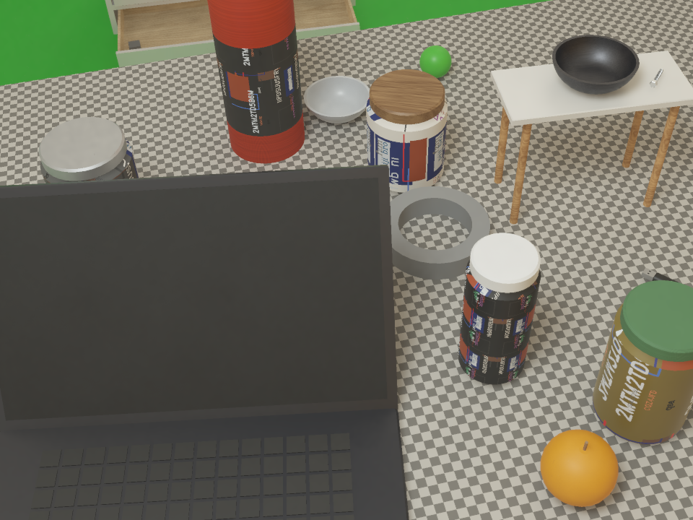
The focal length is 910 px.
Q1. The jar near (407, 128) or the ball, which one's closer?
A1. jar

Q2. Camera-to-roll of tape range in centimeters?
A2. 96.7

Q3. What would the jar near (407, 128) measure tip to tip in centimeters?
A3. 12.9

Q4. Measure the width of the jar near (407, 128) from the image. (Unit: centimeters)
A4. 8.3

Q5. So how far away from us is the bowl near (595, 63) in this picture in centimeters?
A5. 90.1

